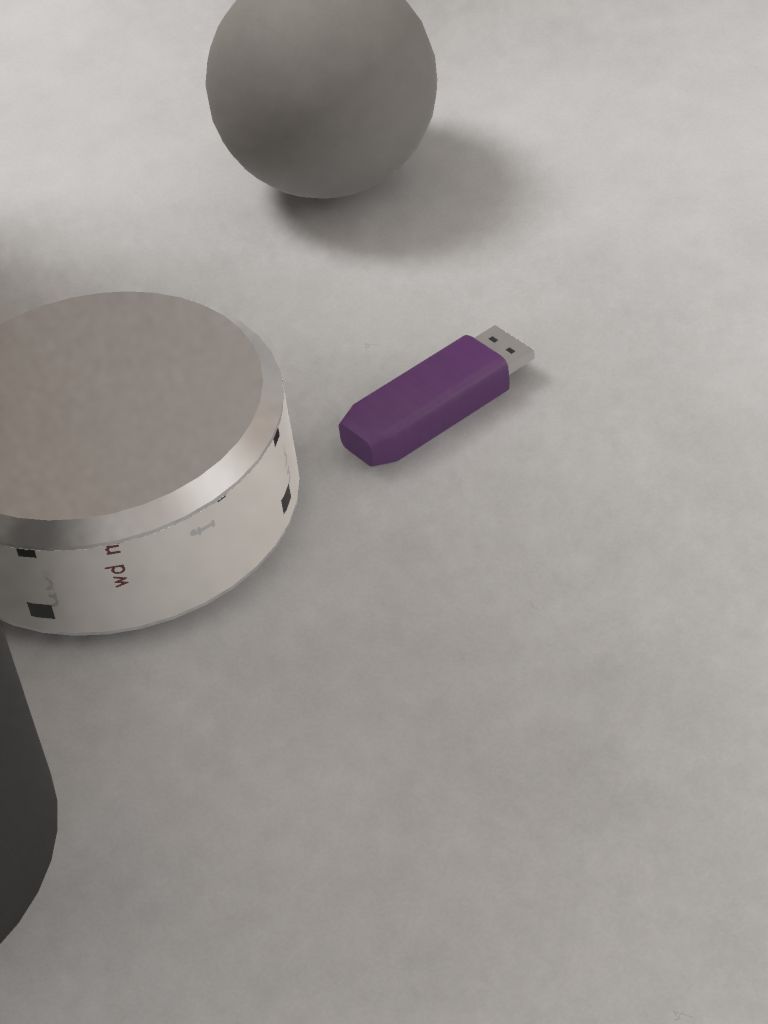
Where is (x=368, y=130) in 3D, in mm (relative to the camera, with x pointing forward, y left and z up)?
(542, 4, 97)

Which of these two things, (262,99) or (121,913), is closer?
(121,913)

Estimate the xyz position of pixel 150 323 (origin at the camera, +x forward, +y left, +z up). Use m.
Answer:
(0.490, 0.054, 0.043)

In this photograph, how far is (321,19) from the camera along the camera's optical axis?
0.535m

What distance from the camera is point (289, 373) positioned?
1.728ft

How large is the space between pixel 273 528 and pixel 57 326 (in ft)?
0.235

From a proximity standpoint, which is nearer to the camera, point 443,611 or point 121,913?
point 121,913

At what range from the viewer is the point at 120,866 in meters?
0.422

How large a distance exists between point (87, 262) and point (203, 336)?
0.097m

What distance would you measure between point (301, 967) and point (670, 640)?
0.108 meters

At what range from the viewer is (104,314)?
1.620 feet

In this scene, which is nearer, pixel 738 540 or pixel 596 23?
pixel 738 540

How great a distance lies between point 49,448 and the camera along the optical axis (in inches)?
18.17

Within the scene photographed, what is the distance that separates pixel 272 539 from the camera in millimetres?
474

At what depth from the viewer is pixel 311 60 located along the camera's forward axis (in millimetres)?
534

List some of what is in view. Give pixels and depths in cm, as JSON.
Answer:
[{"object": "plug", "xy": [432, 396], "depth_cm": 49.8}]

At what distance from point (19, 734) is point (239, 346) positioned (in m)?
0.115

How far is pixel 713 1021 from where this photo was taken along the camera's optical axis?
1.254ft
